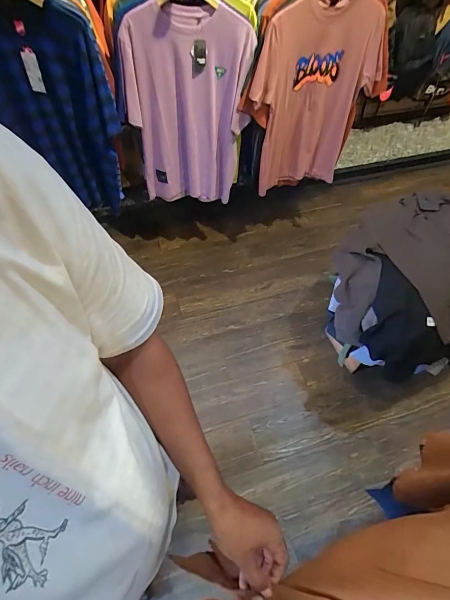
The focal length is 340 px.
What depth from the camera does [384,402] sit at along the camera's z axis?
1492mm

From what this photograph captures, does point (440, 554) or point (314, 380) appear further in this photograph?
point (314, 380)

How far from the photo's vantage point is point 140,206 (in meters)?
2.08

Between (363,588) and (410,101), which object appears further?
(410,101)

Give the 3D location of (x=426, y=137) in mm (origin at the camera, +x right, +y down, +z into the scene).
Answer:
(1295, -1051, 2243)

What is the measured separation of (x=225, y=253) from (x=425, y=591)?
1645mm

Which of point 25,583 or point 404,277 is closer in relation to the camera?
point 25,583

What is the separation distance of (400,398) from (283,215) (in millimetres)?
1203

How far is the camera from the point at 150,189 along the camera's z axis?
1618 millimetres

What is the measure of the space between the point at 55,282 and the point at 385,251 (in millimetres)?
1212

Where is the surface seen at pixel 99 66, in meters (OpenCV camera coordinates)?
(-0.443, -0.821, 1.190)

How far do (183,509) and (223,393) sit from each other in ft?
1.52

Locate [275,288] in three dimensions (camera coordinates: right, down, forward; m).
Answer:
(0.259, -0.060, 1.787)

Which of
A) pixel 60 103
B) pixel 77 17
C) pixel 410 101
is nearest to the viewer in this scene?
pixel 77 17

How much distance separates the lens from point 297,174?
63.76 inches

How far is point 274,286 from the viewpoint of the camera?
1.79 m

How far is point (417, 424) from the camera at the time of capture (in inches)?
56.34

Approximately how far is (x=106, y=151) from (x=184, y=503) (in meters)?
1.40

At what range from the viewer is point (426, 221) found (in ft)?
4.00

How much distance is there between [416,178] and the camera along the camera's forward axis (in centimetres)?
230.1

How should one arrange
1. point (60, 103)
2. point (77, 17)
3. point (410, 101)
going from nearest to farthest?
point (77, 17)
point (60, 103)
point (410, 101)

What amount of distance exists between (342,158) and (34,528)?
7.419 feet

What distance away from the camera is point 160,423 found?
17.51 inches
